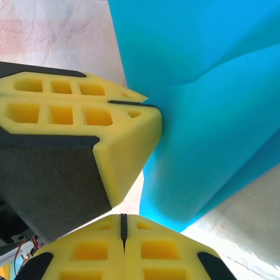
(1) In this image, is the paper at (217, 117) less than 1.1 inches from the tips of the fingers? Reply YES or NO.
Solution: NO.
